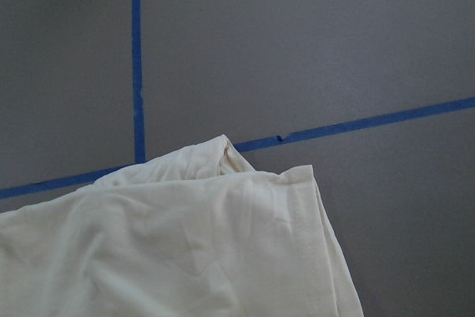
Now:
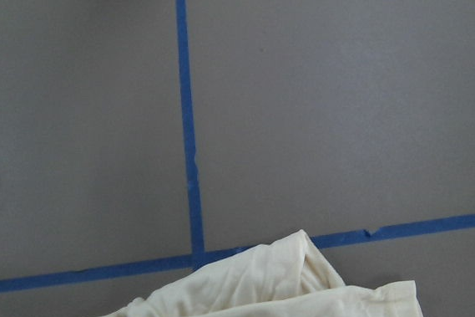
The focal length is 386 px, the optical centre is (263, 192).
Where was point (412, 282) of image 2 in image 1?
[310, 165]
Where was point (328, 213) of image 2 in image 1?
[248, 126]
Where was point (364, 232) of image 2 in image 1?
[277, 137]
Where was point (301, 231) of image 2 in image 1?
[223, 135]
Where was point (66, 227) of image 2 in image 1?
[30, 149]
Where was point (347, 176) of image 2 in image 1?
[265, 98]
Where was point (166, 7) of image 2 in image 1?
out of view
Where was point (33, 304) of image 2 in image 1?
out of view
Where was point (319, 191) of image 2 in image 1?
[242, 110]
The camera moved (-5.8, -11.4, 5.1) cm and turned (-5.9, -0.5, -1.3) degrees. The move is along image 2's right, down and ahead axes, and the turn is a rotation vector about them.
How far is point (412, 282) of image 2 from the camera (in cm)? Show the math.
Same point in image 1: (310, 165)
Lens distortion: small
With the camera's turn undone = (310, 165) rotated by (5.9, 0.5, 1.3) degrees = (315, 126)
Disparity in y = 126 - 282 = -156 px
Pixels from centre = 126 - 192 = -66 px
Depth = (focal length · move down - pixels from centre · move ahead) / disparity = (386 · (-11.4) - (-66) · 5.1) / (-156) = (-4400.4 - (-336.6)) / (-156) = -4063.8 / (-156) = 26.1 cm
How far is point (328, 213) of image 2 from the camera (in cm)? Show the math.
Same point in image 1: (248, 126)
Lens distortion: small
With the camera's turn undone = (248, 126) rotated by (5.9, 0.5, 1.3) degrees = (253, 84)
Disparity in y = 84 - 213 = -129 px
Pixels from centre = 84 - 192 = -108 px
Depth = (focal length · move down - pixels from centre · move ahead) / disparity = (386 · (-11.4) - (-108) · 5.1) / (-129) = (-4400.4 - (-550.8)) / (-129) = -3849.6 / (-129) = 29.8 cm
